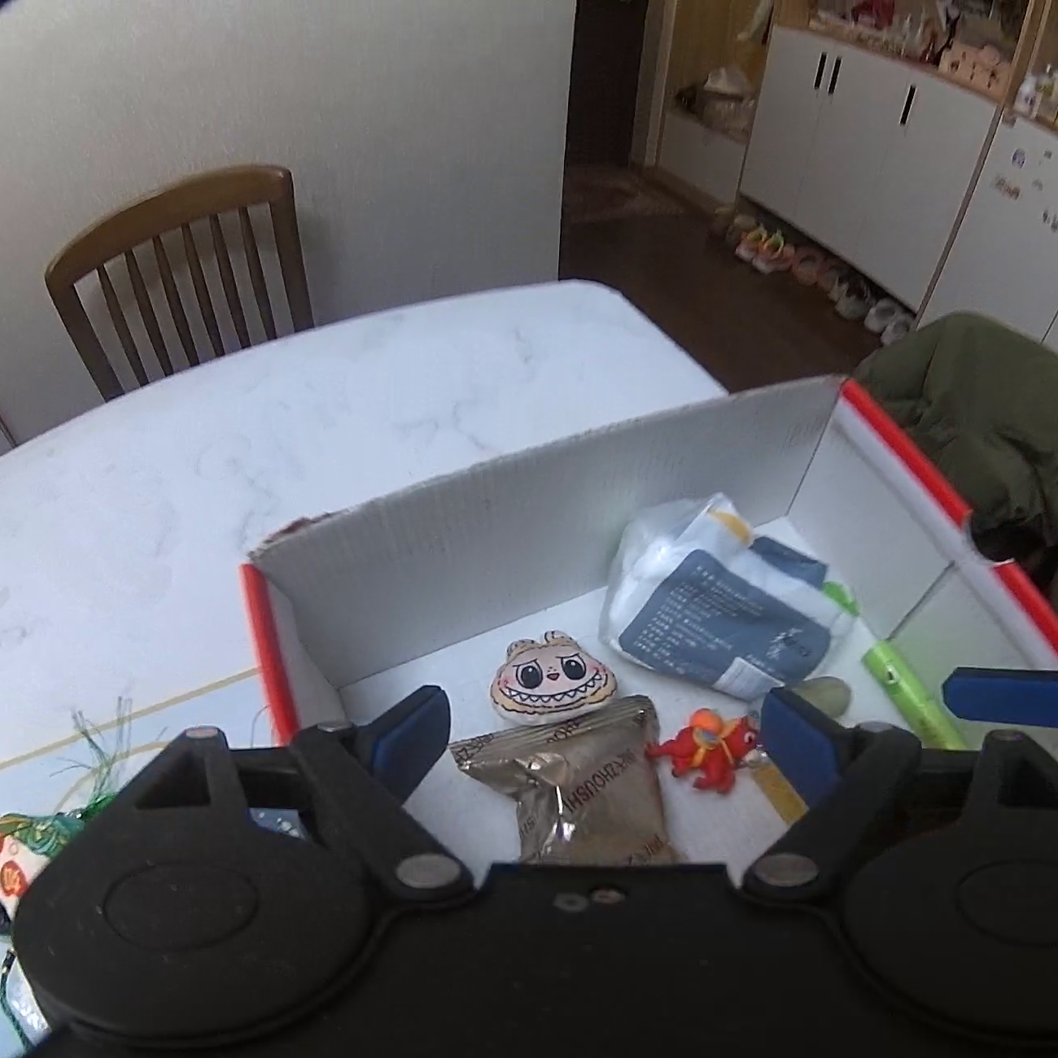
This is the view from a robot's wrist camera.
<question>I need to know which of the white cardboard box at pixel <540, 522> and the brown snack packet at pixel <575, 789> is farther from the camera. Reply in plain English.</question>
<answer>Looks like the white cardboard box.</answer>
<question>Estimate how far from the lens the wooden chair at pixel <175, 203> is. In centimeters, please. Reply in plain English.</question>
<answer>Looks like 64.3 cm.</answer>
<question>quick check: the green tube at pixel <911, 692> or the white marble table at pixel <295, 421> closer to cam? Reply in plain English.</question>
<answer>The green tube.</answer>
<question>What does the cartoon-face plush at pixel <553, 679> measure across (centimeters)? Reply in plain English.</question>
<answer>About 5.1 cm across.</answer>
